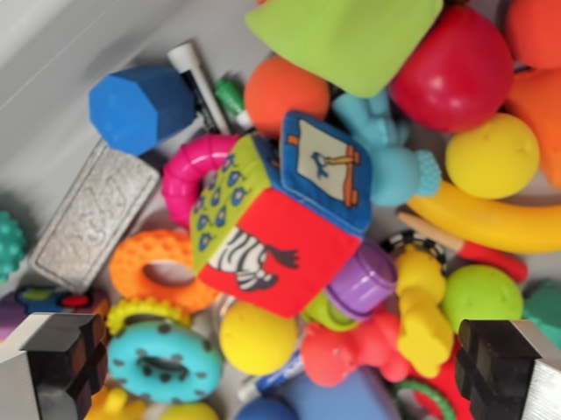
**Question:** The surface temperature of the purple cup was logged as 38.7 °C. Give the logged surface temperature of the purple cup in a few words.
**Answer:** 38.7 °C

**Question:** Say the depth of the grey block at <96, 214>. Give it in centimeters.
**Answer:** That's 34.3 cm.

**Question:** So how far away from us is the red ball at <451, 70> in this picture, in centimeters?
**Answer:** Roughly 27.9 cm from the viewpoint.

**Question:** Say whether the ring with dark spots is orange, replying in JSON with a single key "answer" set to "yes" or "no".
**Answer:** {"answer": "no"}

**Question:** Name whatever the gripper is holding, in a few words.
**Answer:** Nothing, it's empty.

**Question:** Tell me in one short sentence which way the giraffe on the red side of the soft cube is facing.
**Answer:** The animal on the red side is a zebra, not a giraffe, and its head is toward the right.

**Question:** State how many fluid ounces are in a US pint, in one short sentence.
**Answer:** There are 16 US fluid ounces in a US pint.

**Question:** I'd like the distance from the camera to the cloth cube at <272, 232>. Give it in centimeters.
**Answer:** 25.1 cm or so.

